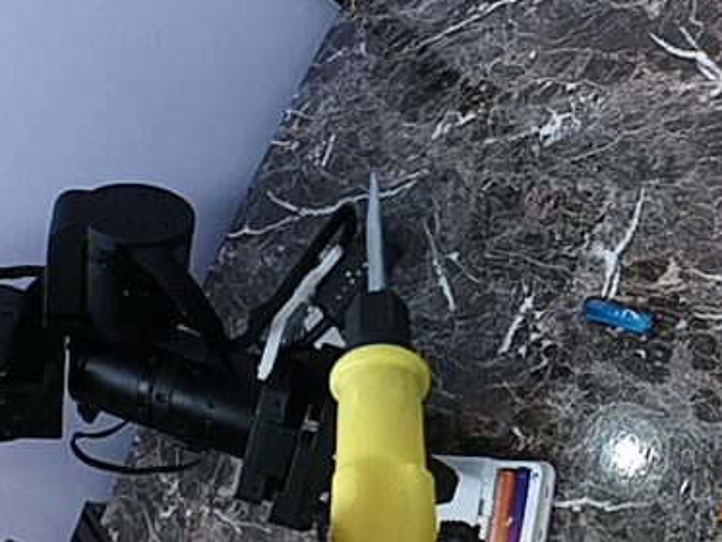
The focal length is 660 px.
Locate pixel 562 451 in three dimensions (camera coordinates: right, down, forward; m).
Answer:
(0.104, 0.095, 0.327)

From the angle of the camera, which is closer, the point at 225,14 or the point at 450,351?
the point at 450,351

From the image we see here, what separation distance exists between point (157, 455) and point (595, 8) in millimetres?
564

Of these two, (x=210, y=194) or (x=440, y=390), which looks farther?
(x=210, y=194)

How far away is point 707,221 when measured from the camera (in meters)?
0.318

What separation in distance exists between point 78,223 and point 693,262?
30.2 cm

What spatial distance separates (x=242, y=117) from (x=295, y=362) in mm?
512

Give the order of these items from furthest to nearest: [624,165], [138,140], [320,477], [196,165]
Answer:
[196,165]
[138,140]
[624,165]
[320,477]

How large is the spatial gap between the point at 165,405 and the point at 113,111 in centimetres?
46.5

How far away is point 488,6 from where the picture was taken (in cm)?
55.4

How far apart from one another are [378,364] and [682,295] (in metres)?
0.254

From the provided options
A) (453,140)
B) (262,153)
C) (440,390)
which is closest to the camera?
(440,390)

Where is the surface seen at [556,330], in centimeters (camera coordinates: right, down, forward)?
(11.0, 3.4, 36.3)

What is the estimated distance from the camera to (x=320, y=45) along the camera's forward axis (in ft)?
2.744

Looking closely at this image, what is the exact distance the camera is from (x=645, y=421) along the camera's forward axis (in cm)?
29.9

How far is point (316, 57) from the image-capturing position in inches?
30.08

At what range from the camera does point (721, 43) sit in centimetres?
35.3

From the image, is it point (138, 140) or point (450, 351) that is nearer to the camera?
point (450, 351)

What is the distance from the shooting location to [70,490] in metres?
0.688

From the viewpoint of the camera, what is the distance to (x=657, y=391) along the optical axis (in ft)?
0.990

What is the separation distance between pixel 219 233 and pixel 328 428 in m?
0.514

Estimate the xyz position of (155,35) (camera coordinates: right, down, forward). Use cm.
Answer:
(-23.6, -26.5, 69.9)

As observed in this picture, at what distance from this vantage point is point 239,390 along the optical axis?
322 millimetres
